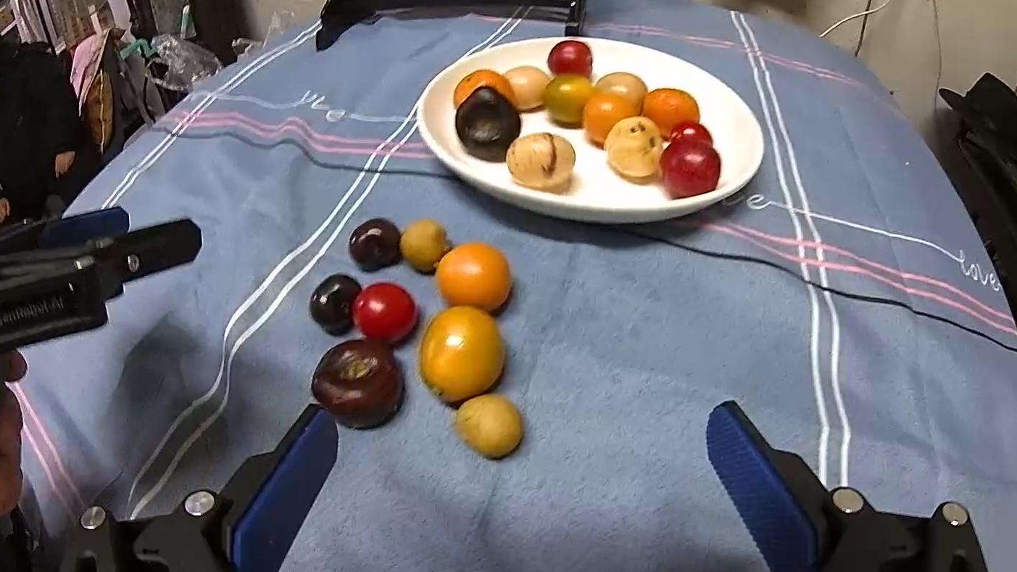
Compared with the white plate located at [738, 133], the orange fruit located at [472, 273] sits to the left in the photo.
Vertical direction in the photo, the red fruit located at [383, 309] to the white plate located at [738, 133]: up.
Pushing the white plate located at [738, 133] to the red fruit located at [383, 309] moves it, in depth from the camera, closer
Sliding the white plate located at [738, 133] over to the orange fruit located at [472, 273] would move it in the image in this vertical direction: down.
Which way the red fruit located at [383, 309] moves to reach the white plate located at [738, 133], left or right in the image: right.
